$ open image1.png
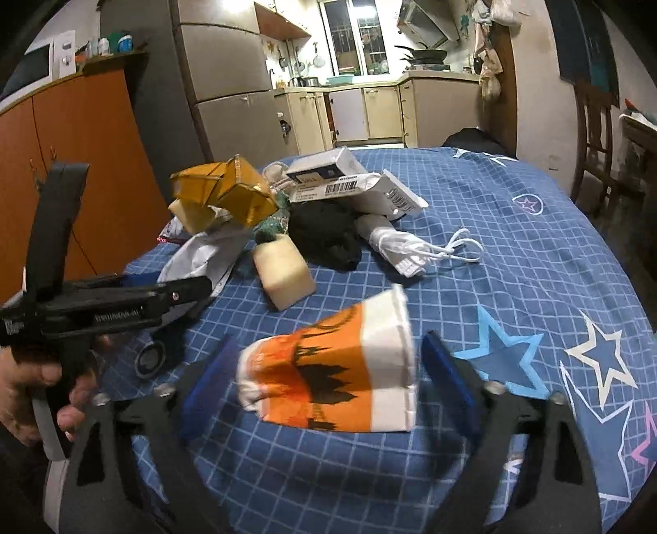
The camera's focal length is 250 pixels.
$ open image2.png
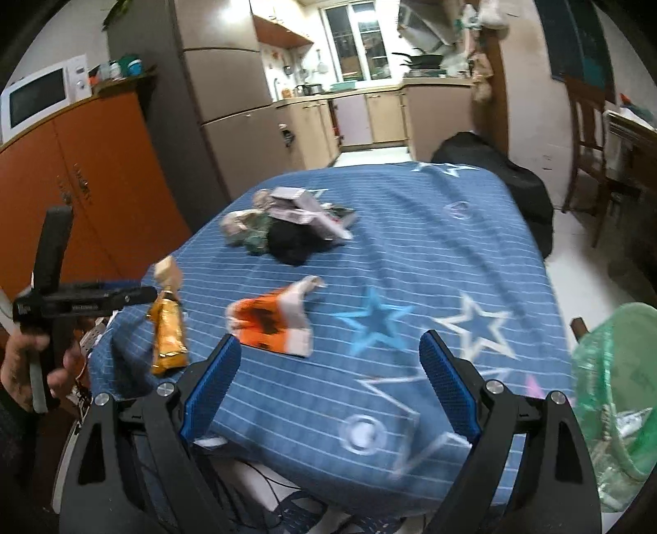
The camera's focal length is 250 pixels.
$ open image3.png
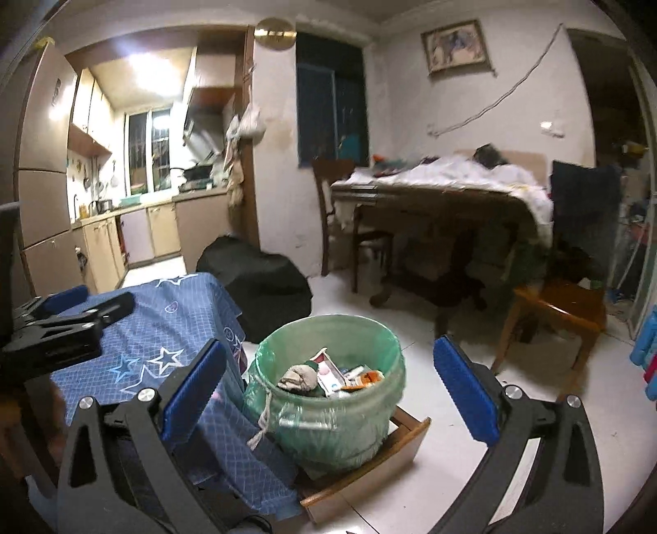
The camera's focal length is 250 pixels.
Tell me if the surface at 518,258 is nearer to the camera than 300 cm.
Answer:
yep
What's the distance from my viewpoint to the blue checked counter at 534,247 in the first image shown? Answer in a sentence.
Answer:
Measured from the camera, the blue checked counter at 534,247 in the first image shown is 16.4 cm away.
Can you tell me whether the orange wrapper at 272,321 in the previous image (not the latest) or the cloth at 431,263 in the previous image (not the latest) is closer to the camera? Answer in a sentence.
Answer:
For the orange wrapper at 272,321 in the previous image (not the latest) versus the cloth at 431,263 in the previous image (not the latest), closer to the camera is the orange wrapper.
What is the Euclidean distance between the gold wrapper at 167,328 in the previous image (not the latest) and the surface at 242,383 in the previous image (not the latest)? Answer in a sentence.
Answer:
Taking depth into account, the gold wrapper at 167,328 in the previous image (not the latest) and the surface at 242,383 in the previous image (not the latest) are 10.7 cm apart.
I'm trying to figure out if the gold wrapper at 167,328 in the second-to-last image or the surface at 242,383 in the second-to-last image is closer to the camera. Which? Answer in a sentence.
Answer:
Of the gold wrapper at 167,328 in the second-to-last image and the surface at 242,383 in the second-to-last image, nearest the camera position is the surface at 242,383 in the second-to-last image.
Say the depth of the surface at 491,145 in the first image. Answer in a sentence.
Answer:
The z-distance from the camera to the surface at 491,145 in the first image is 101.6 cm.
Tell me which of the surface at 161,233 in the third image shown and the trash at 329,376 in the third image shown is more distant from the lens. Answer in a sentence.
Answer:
Comparing the surface at 161,233 in the third image shown with the trash at 329,376 in the third image shown, the object at greater depth is the surface at 161,233 in the third image shown.
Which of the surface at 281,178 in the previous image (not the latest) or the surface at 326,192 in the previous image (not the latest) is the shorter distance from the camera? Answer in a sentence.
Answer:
For the surface at 281,178 in the previous image (not the latest) versus the surface at 326,192 in the previous image (not the latest), closer to the camera is the surface at 326,192 in the previous image (not the latest).
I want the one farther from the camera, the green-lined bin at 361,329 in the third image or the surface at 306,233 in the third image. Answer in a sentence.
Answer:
Of the green-lined bin at 361,329 in the third image and the surface at 306,233 in the third image, the camera is farther from the surface at 306,233 in the third image.
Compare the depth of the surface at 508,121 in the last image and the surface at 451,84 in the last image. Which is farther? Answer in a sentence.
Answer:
Between the surface at 508,121 in the last image and the surface at 451,84 in the last image, the one lying at greater depth is the surface at 451,84 in the last image.
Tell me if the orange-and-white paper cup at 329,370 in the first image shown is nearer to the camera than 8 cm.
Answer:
nope
